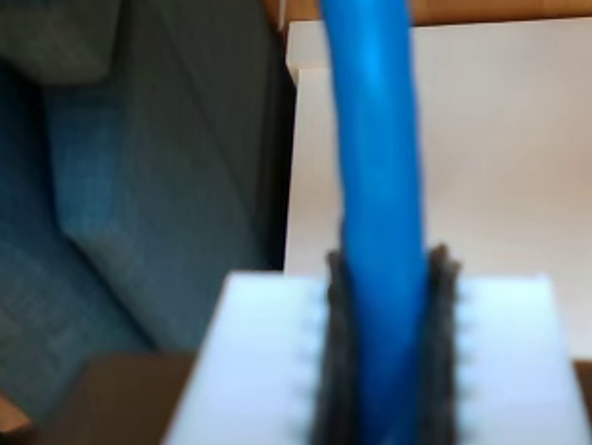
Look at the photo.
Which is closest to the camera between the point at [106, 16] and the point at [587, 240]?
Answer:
the point at [106, 16]
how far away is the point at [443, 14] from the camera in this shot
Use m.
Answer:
about 1.79 meters
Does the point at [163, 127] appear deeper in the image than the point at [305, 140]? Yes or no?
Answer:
no
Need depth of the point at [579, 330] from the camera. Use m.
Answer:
about 1.53 meters
